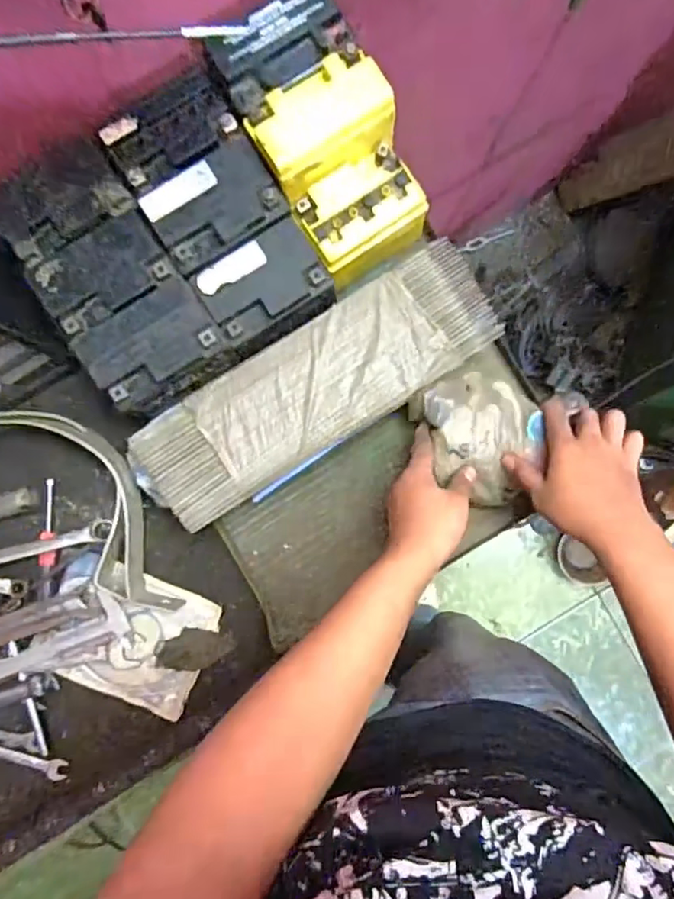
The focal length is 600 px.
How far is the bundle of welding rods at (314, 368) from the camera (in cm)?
54.6
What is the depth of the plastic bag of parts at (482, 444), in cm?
58.6
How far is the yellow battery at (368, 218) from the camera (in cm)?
58.3
